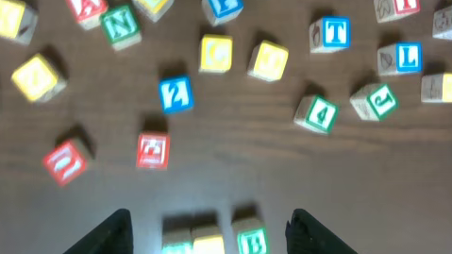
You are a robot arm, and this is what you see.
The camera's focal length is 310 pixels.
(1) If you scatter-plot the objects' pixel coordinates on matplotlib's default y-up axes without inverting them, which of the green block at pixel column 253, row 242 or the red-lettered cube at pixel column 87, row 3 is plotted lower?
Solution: The red-lettered cube.
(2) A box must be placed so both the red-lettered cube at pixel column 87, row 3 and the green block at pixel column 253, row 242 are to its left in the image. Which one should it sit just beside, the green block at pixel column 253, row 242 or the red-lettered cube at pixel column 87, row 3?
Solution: The green block.
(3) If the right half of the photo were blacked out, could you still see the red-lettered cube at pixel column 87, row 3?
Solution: Yes.
